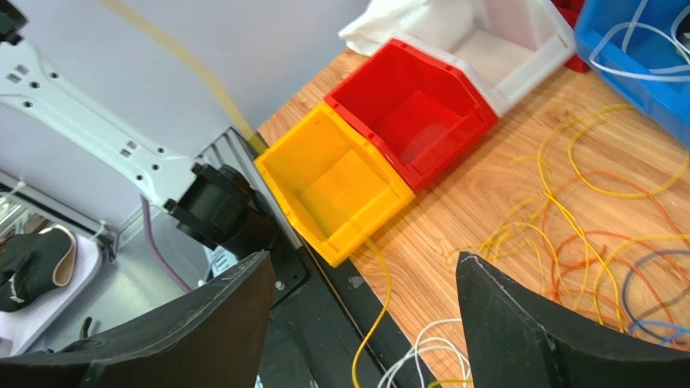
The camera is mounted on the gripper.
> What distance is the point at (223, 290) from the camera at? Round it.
That's 11 centimetres.
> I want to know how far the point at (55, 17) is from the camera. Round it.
That's 64 centimetres.
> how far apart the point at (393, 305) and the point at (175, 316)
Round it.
roughly 37 centimetres
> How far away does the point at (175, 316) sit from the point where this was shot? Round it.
Maybe 9 centimetres.
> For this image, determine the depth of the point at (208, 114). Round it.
The point at (208, 114) sits about 80 centimetres away.
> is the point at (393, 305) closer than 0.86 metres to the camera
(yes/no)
yes
